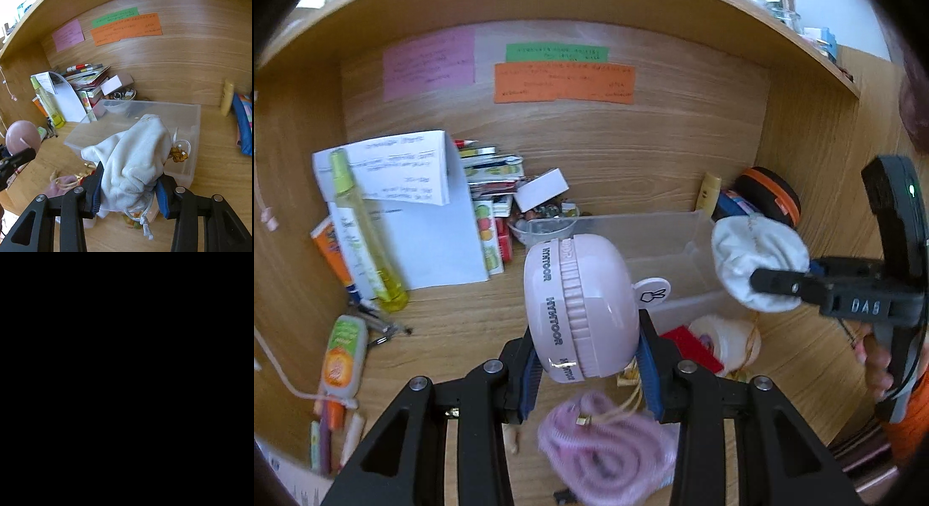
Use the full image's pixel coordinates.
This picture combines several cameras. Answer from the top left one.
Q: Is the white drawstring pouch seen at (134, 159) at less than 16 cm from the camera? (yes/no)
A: Yes
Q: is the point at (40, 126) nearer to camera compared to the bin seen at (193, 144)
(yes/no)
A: No
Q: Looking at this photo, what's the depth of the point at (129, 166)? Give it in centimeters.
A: About 8.5 cm
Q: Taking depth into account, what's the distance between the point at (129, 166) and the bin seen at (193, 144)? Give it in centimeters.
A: About 14.0 cm
